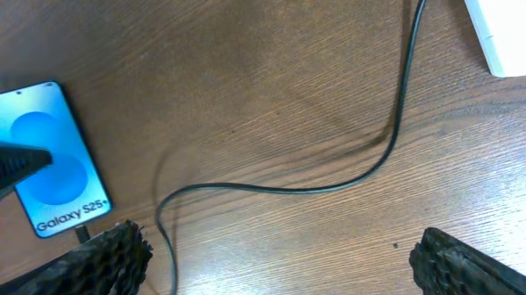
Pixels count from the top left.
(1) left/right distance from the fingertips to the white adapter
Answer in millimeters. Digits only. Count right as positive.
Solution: +141
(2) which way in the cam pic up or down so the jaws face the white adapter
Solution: up
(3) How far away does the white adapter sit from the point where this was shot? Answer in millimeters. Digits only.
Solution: 172
